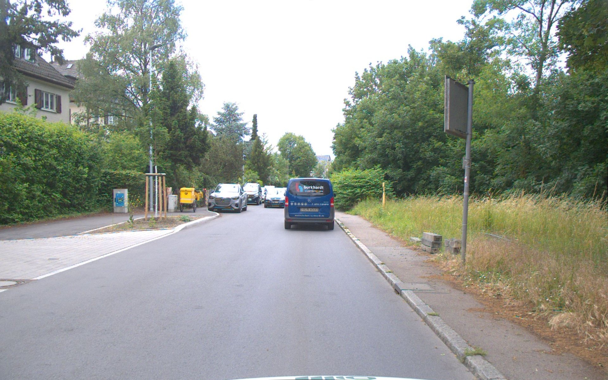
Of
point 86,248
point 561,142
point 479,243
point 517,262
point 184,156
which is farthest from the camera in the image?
point 184,156

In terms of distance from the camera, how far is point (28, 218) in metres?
18.7

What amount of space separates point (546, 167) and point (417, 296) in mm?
21998

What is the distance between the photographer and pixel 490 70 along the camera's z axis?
25995 mm

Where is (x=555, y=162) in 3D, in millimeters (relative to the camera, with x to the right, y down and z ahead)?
(10311, -984, 21409)

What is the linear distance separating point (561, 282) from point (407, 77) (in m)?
34.0

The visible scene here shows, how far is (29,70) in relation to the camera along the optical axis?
115 ft

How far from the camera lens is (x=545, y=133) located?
20.4 meters

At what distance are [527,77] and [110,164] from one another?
68.5 feet

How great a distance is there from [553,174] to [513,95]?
14.4ft

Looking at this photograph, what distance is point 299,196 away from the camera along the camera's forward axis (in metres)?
18.1

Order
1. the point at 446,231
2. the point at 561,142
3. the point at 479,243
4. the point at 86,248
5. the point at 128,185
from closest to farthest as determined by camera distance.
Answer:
the point at 479,243
the point at 86,248
the point at 446,231
the point at 561,142
the point at 128,185

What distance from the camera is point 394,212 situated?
22.4 meters

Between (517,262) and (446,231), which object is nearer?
(517,262)

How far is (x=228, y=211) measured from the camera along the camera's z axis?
31089 mm

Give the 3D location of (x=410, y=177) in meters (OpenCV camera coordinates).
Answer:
(6.82, -0.58, 34.21)

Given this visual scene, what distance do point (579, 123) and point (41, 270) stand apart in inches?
799

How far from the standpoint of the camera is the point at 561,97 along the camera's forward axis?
1996cm

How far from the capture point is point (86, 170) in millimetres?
22123

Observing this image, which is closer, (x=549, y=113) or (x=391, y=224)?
(x=391, y=224)

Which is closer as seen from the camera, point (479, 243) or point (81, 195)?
point (479, 243)

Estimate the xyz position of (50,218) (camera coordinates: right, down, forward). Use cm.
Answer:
(-1033, 119, 2046)

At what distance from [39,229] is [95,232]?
2.03 metres
